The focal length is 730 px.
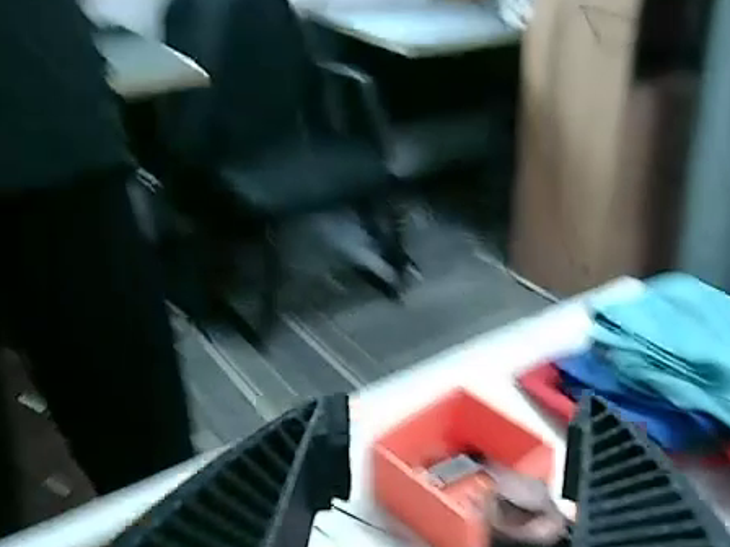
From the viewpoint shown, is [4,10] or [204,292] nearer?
[4,10]

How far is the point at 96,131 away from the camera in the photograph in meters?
0.778

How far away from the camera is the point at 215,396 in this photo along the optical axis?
5.325 feet

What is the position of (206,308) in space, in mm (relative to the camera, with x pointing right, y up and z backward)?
(-407, -90, -1894)

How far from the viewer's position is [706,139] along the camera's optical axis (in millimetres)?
1509

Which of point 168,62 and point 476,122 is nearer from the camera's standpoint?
point 168,62

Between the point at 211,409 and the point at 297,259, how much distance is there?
60.4cm

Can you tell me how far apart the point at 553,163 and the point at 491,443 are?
4.706ft

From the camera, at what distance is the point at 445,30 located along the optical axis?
1.857m

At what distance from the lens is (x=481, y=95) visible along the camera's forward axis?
243.0 cm

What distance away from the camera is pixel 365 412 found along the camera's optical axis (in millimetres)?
615

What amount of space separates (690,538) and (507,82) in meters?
2.414

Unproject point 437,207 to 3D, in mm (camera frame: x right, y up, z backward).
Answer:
(240, 218, -2425)

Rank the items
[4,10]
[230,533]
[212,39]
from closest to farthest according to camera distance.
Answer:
1. [230,533]
2. [4,10]
3. [212,39]

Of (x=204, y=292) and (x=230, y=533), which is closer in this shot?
(x=230, y=533)

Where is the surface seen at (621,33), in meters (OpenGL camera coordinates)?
(0.568, 0.531, -1.630)

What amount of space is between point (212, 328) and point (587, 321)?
1273 millimetres

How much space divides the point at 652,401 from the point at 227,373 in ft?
4.124

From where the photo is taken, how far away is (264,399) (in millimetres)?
1610

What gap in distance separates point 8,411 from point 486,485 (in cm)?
66.0

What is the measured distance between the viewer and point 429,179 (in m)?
2.461

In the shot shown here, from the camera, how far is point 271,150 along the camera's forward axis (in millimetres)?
1890

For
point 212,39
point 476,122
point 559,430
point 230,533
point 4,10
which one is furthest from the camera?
point 476,122
